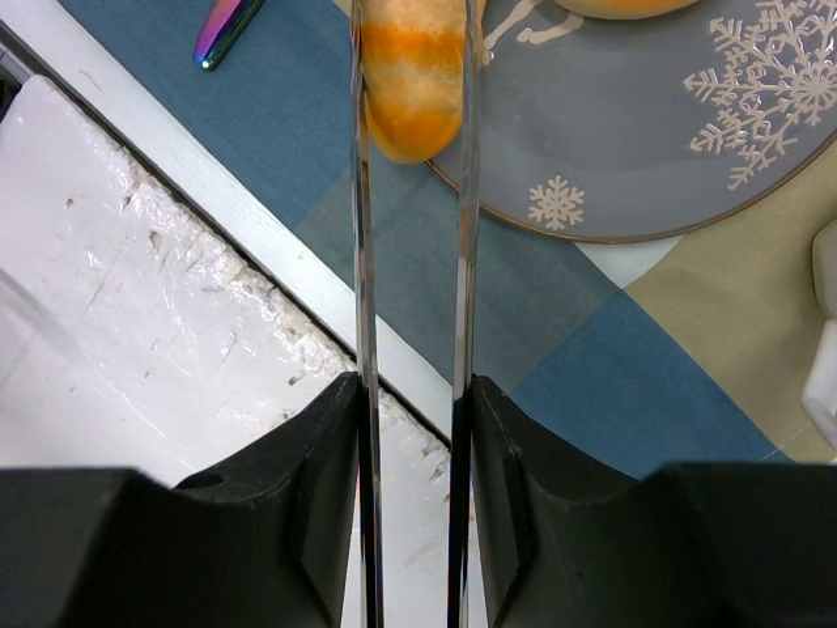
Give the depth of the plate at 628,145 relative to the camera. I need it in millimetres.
Approximately 224 millimetres.
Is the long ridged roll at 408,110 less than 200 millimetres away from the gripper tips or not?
Yes.
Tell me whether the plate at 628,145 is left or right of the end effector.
Right.
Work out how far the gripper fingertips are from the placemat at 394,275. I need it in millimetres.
Approximately 119 millimetres.
